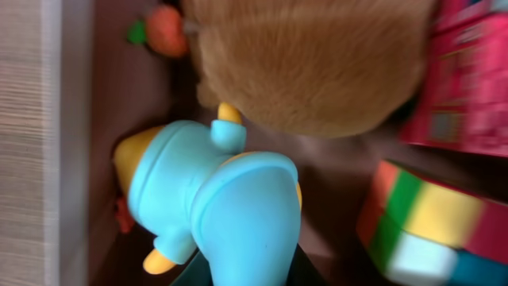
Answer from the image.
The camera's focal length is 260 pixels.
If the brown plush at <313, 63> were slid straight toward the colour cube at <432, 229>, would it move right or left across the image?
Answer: right
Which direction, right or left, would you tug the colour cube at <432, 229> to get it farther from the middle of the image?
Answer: right
